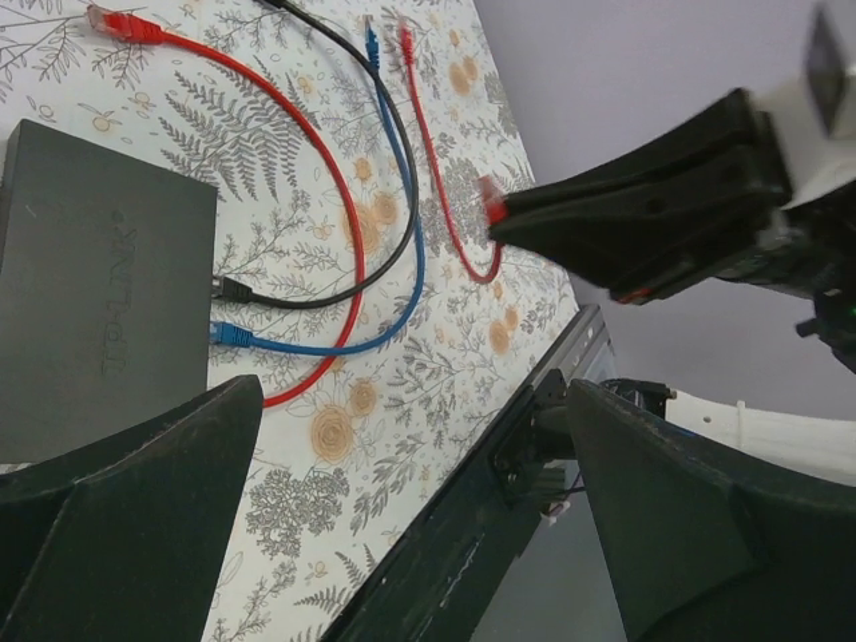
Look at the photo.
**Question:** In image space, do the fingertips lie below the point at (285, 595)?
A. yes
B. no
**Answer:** B

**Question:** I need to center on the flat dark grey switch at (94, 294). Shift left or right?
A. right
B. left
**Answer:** B

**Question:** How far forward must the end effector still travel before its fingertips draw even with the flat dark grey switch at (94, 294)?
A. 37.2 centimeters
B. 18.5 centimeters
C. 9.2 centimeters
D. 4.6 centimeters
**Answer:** C

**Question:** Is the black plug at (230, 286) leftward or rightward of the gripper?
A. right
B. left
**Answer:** B

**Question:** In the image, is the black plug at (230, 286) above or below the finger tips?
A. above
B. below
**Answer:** A

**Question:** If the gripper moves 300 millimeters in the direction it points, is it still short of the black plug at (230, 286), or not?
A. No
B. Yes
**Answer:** A

